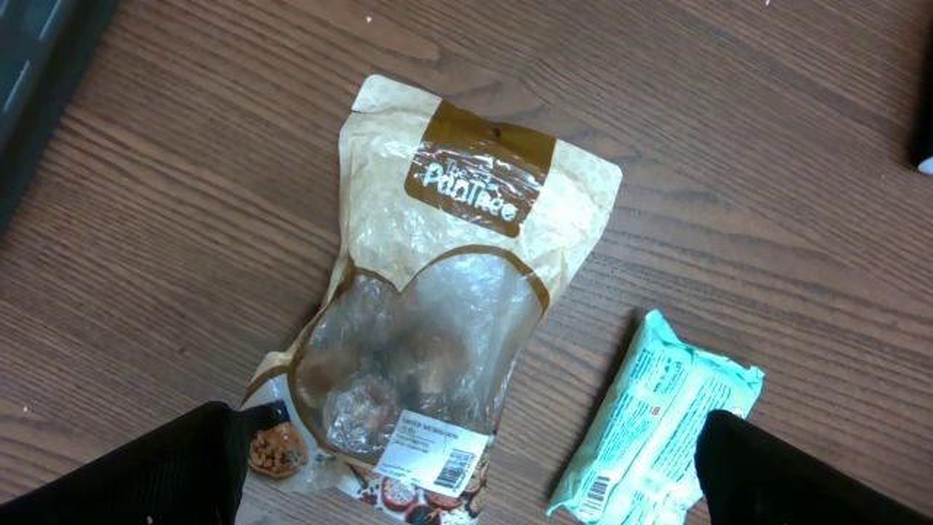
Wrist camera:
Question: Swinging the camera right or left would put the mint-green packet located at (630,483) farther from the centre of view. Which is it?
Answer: Left.

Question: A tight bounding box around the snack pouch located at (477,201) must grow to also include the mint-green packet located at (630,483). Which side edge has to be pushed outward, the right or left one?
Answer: Right.

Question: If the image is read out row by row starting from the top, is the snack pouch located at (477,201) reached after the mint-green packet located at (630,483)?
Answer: No.

